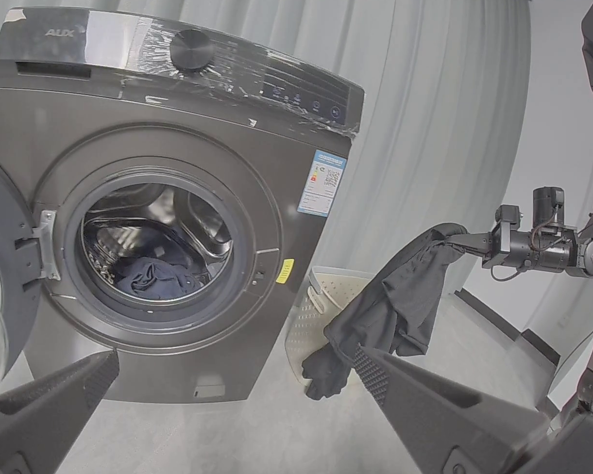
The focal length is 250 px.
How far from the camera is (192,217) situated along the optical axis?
0.652 meters

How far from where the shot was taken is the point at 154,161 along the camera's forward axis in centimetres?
31.7

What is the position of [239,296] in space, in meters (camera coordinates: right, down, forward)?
(-0.108, 0.118, 0.481)

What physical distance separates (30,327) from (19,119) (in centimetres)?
33.9

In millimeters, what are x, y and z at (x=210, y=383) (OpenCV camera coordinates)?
(-201, 380, 566)

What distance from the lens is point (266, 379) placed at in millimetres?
787

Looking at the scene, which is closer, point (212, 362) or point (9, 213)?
point (9, 213)

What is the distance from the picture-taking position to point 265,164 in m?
0.382

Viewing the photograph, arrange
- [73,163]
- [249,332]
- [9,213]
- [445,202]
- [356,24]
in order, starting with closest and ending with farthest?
[9,213], [73,163], [249,332], [356,24], [445,202]

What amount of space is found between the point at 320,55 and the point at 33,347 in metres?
1.256

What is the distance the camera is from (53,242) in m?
0.286

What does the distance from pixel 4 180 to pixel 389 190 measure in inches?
53.36

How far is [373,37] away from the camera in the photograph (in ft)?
2.911

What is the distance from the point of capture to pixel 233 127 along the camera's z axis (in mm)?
335

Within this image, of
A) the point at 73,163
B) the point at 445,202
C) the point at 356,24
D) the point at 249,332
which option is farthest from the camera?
the point at 445,202

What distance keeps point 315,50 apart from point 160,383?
3.864ft

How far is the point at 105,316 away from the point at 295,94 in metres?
0.516

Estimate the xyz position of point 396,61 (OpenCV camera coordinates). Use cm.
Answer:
(48.2, -75.6, 97.5)

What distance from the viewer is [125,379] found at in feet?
1.490

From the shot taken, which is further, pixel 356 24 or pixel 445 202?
pixel 445 202

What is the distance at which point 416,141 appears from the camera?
3.909 ft

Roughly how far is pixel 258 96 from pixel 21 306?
488mm
